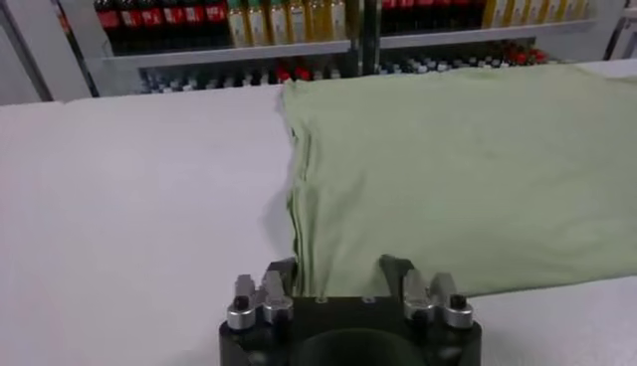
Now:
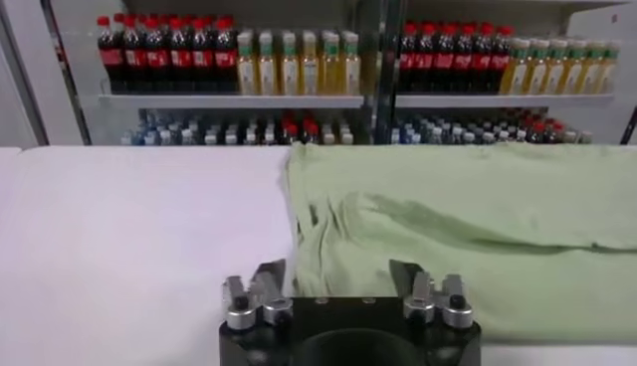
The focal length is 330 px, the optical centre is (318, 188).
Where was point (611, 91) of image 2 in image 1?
[594, 16]
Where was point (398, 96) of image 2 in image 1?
[383, 38]
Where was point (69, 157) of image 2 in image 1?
[104, 106]
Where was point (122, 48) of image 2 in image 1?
[118, 9]
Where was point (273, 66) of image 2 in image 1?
[262, 16]
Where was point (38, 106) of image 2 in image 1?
[42, 75]
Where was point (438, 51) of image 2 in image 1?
out of view
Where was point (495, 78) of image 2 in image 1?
[477, 11]
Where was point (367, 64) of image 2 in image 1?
[352, 7]
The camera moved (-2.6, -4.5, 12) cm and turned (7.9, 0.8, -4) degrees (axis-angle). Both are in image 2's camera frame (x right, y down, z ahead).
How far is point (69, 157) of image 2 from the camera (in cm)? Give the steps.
Match in image 1: (104, 106)
Lens distortion: small
Corrected for the turn = (104, 106) rotated by (-7.9, -0.8, 4) degrees = (108, 138)
Disparity in x = 108 - 69 = 39 px
Pixels from centre = 108 - 318 = -210 px
Depth = (focal length * move right - pixels from centre * move ahead) / disparity = (330 * (-2.6) - (-210) * 12) / 39 = (-858 - (-2520)) / 39 = 1662 / 39 = 42.6 cm
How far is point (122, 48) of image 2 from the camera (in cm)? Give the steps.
Match in image 1: (118, 9)
Lens distortion: small
Corrected for the turn = (118, 9) rotated by (-7.9, -0.8, 4) degrees = (135, 50)
Disparity in x = 135 - 122 = 13 px
Pixels from centre = 135 - 318 = -183 px
Depth = (focal length * move right - pixels from centre * move ahead) / disparity = (330 * (-2.6) - (-183) * 12) / 13 = (-858 - (-2196)) / 13 = 1338 / 13 = 102.9 cm
